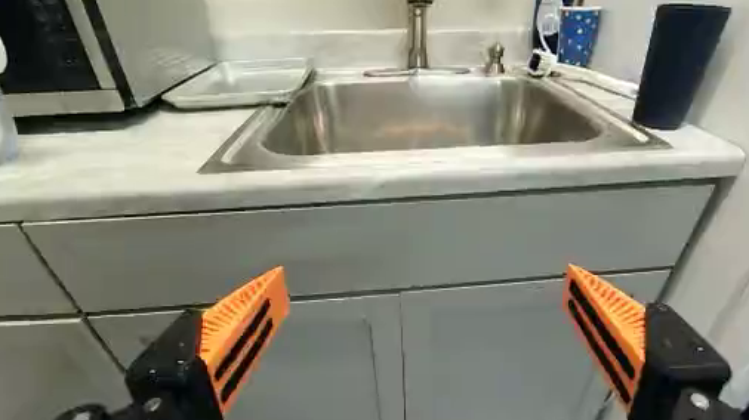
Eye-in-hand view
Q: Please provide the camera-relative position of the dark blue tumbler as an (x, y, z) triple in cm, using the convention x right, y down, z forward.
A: (35.9, -18.1, 49.1)
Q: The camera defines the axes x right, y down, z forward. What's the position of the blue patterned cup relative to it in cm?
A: (35.5, -36.1, 79.6)
